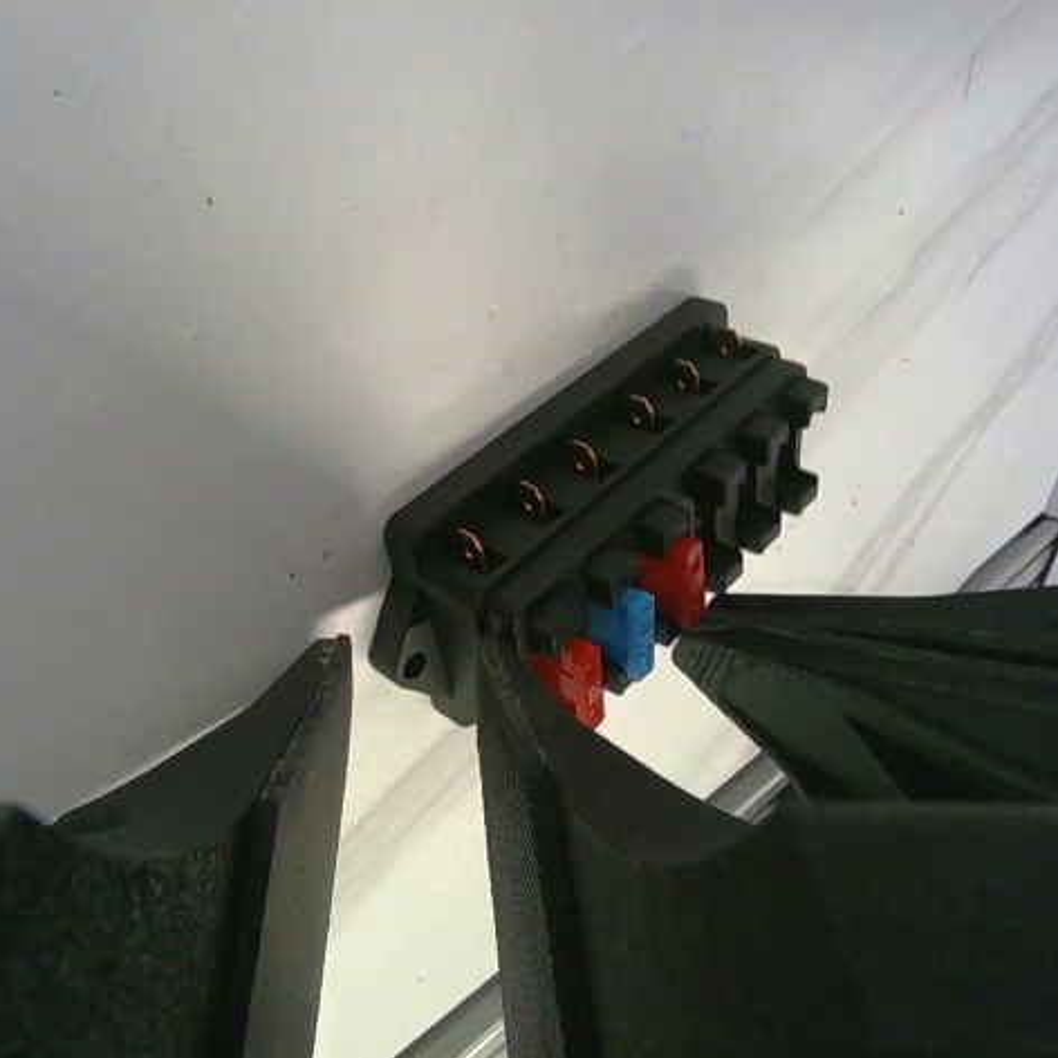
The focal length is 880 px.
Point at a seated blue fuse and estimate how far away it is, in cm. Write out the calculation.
Location: (624, 628)
Edges: (588, 634), (653, 634)
Apparent size = 653 - 588 = 65 px
True size: about 1.0 cm
Depth = focal length * true size / apparent size = 880 * 1.0 / 65 = 13.5 cm
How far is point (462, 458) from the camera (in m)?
0.14
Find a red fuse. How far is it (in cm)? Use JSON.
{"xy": [673, 581], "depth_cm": 14.5}
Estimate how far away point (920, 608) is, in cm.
12.5
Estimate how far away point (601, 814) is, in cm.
7.6
